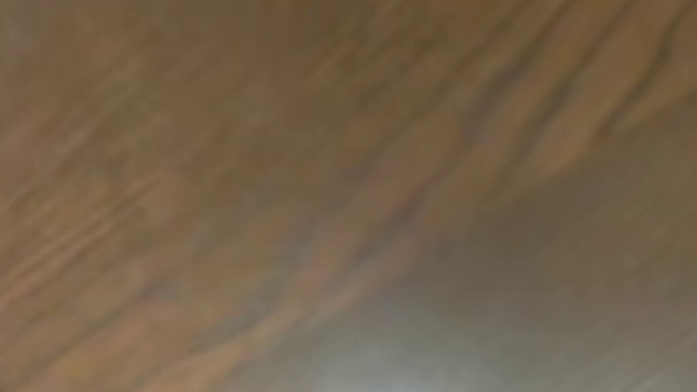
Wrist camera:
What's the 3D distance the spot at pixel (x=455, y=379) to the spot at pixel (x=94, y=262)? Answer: Roughly 0.159 m in a straight line.
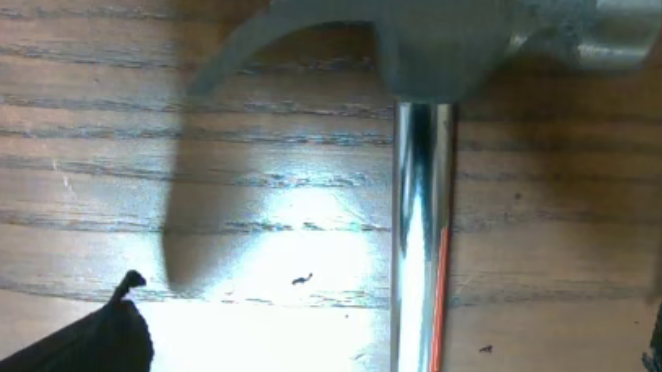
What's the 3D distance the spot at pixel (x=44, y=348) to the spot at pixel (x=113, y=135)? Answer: Roughly 0.037 m in a straight line.
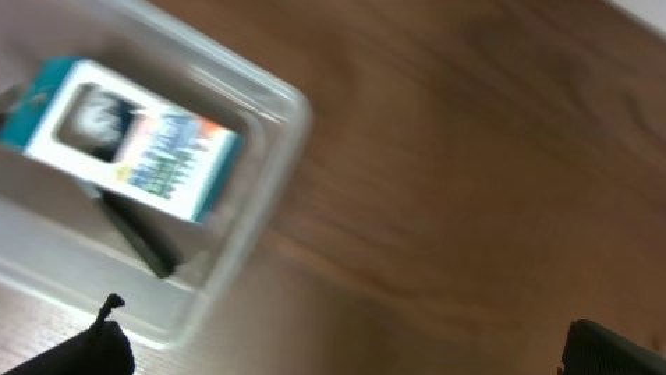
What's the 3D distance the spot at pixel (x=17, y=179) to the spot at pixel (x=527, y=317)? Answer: Roughly 0.454 m in a straight line.
